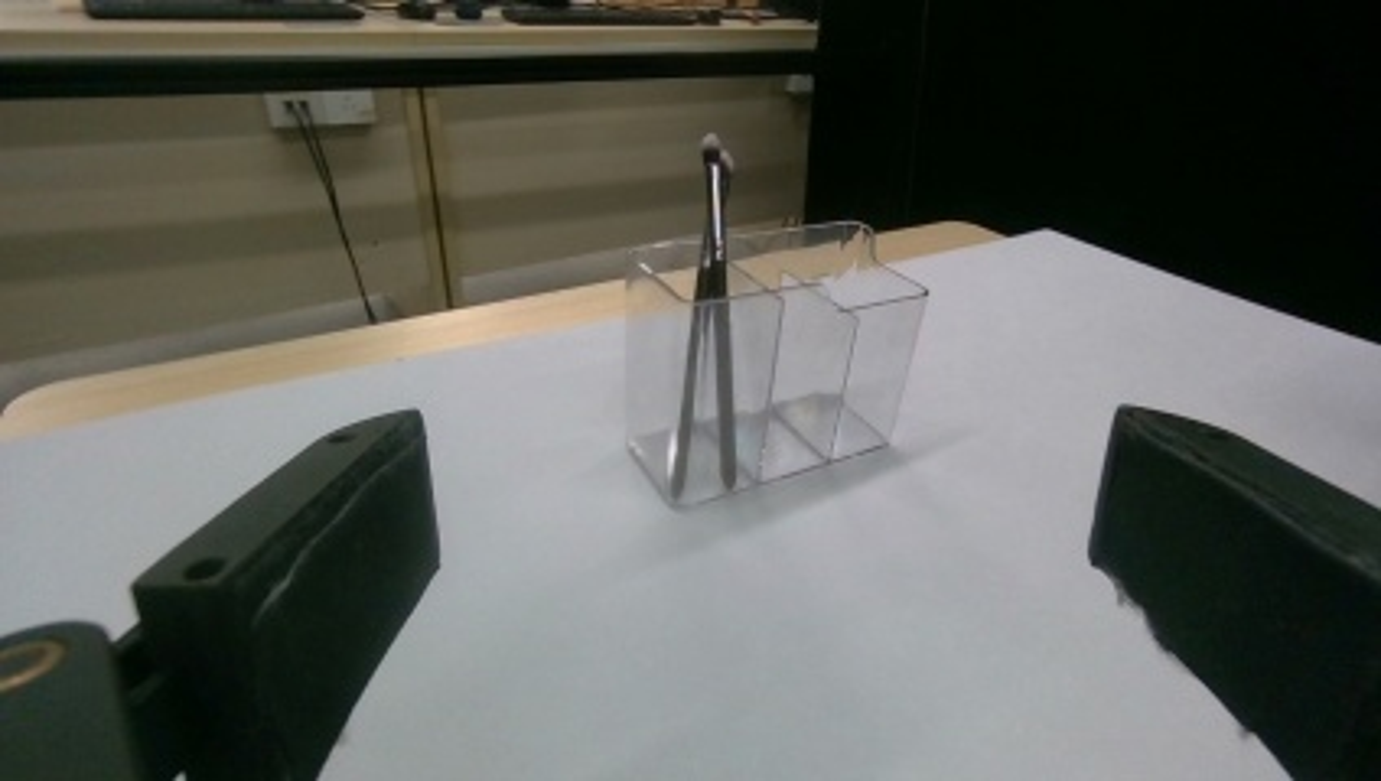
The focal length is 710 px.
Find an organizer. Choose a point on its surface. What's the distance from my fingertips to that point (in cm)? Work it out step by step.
Where the fingertips would meet: pixel (752, 437), depth ≈ 11.4 cm
Organizer: pixel (789, 353), depth ≈ 29.2 cm
Forward = object depth − fingertip depth = 29.2 − 11.4 = 17.8 cm
Right of the fingertips ≈ 3.1 cm
Down from the fingertips ≈ -2.3 cm
Total distance = √(forward² + right² + down²) = √(17.8² + 3.1² + (-2.3)²) = 18.2 cm
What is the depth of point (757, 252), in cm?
33.5
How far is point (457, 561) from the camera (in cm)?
27.9
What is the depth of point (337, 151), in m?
1.281
